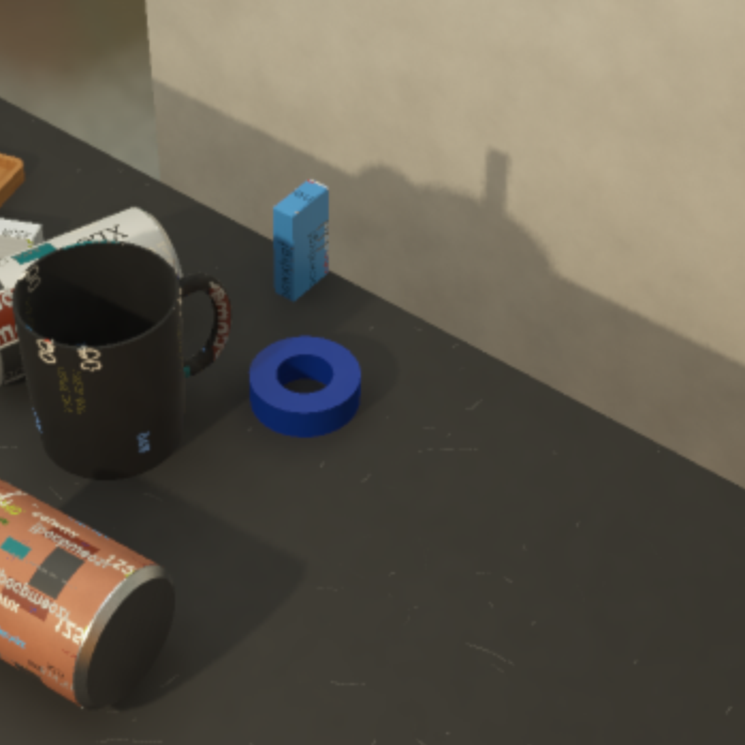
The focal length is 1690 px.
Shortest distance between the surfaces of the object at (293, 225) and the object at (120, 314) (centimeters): 7.5
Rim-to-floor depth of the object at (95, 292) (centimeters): 9.6
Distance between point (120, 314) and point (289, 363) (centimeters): 9.9
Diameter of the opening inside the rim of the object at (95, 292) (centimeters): 8.3
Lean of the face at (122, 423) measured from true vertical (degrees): 2
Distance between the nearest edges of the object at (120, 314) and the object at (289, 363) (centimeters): 1.9
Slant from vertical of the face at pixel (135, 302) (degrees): 1
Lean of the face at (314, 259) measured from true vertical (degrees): 0
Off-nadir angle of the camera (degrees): 47
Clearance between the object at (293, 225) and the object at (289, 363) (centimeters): 5.2
